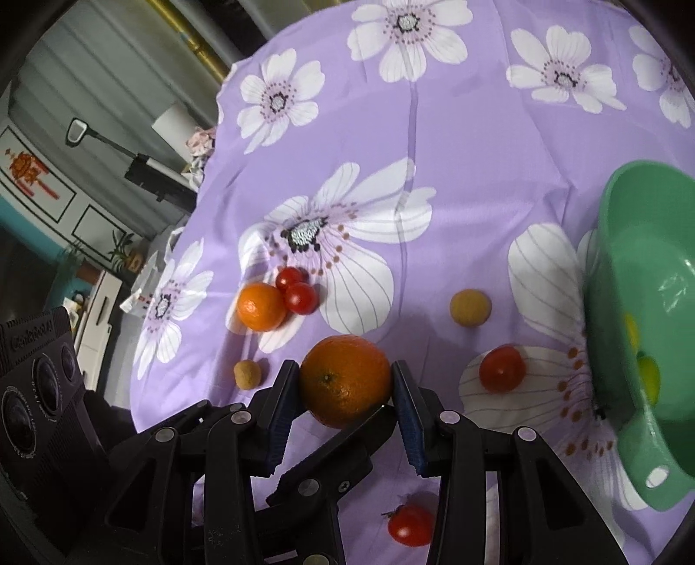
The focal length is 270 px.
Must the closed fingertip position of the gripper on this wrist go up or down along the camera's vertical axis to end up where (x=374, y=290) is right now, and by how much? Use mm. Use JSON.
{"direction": "up", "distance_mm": 43}

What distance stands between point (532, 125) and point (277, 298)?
33.6 cm

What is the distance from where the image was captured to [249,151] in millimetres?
492

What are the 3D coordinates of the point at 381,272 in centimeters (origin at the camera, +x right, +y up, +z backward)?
(2.8, 2.1, -22.1)

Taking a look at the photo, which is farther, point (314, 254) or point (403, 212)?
point (314, 254)

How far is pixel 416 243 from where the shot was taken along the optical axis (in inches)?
7.98

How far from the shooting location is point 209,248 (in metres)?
0.36

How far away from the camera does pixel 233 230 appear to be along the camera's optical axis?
14.05 inches

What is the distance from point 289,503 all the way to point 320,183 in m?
0.33

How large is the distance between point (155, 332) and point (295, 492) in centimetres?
40.9

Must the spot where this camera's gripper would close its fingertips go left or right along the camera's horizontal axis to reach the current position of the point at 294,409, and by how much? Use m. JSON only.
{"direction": "left", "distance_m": 0.022}

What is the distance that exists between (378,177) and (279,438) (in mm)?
270

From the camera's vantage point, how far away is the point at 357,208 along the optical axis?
0.793 feet

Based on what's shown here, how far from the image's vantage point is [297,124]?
45.1 centimetres

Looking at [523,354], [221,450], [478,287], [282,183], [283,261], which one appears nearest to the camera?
[221,450]

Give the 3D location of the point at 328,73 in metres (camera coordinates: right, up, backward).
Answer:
(-0.036, 0.436, -0.383)

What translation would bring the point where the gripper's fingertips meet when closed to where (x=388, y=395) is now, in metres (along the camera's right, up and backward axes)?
(0.016, -0.004, 0.024)

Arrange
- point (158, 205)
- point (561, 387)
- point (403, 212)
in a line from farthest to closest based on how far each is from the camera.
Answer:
point (158, 205) > point (403, 212) > point (561, 387)

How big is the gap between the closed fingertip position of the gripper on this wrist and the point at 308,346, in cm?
9.7

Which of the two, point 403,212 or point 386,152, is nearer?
point 403,212

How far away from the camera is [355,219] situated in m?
0.22

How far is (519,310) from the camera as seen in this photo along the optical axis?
0.14m

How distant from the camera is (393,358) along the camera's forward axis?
0.18 meters

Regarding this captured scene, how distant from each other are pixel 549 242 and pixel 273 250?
23.9 cm

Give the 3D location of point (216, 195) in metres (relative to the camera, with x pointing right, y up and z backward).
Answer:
(-0.248, 0.196, -0.443)

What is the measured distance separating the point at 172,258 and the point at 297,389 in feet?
1.56
